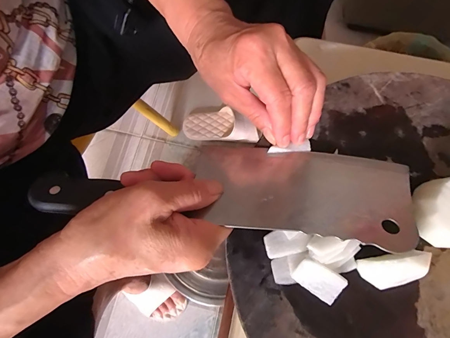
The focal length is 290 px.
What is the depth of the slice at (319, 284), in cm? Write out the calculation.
Edge pixels: (298, 264), (340, 293)
Physical span ~ 3.8 cm
Span in the image = sqrt((340 - 298)**2 + (293 - 264)**2) = 51 px
Depth = focal length * physical span / span in the image = 290 * 3.8 / 51 = 21.6 cm
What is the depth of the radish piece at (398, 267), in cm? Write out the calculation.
Edge pixels: (356, 269), (431, 255)
Physical span ~ 5.4 cm
Span in the image = sqrt((431 - 356)**2 + (269 - 255)**2) = 76 px
Depth = focal length * physical span / span in the image = 290 * 5.4 / 76 = 20.6 cm
